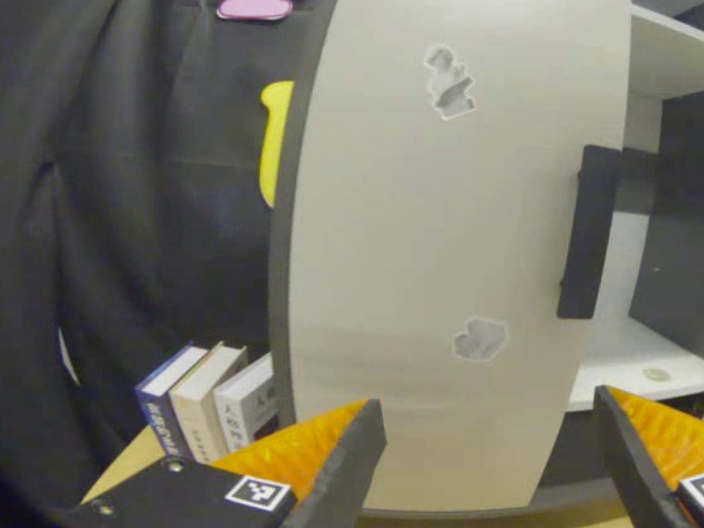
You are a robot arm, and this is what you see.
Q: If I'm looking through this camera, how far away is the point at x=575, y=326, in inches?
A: 12.8 inches
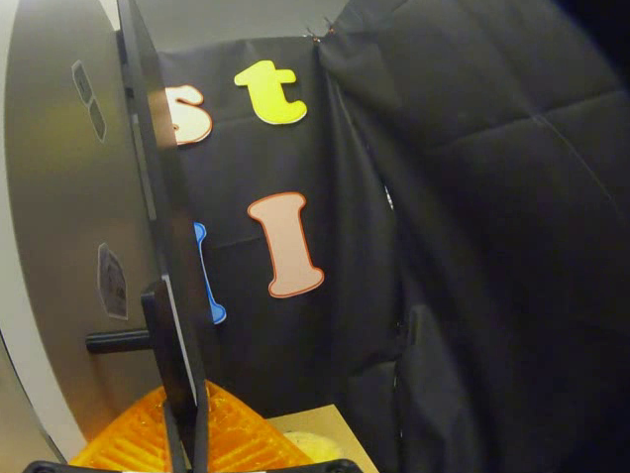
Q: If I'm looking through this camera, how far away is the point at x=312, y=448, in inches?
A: 20.5 inches
